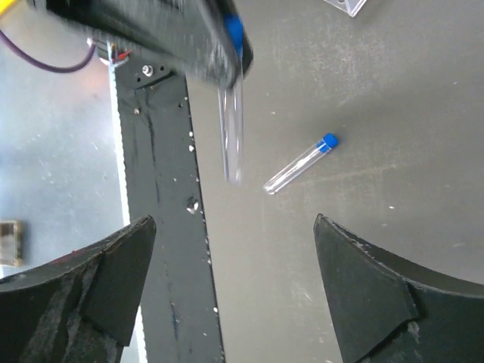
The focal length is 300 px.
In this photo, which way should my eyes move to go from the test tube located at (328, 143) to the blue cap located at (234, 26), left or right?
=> Left
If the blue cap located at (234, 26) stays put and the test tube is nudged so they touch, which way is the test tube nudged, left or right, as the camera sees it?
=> Left
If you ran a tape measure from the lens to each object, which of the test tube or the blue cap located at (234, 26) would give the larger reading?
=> The test tube
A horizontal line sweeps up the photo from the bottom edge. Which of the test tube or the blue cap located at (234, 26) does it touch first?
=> The test tube
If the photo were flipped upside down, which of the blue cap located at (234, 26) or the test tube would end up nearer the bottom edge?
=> The blue cap
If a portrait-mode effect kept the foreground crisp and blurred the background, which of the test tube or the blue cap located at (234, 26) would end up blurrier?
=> The test tube
